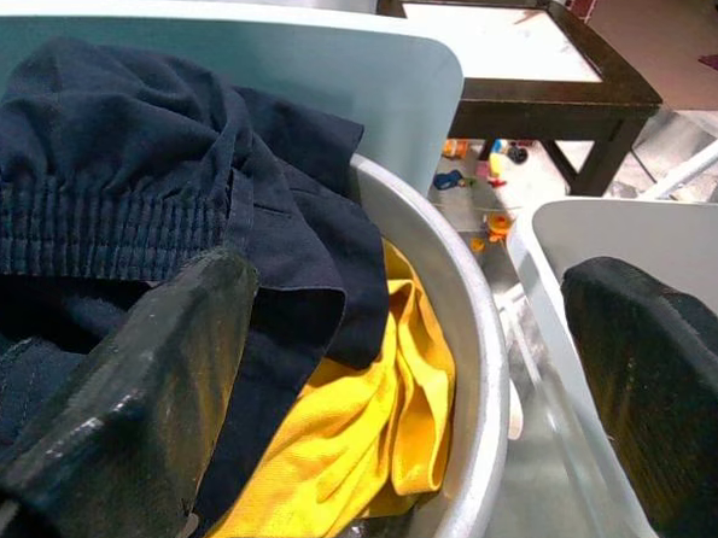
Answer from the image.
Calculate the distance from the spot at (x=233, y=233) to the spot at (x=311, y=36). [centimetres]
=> 19.8 centimetres.
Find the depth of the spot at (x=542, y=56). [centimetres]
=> 80.8 centimetres.
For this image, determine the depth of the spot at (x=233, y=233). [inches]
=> 7.2 inches.
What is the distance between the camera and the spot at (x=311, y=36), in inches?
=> 12.7 inches.
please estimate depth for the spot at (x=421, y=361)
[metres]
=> 0.263 metres.
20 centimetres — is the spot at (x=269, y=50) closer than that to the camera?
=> No.
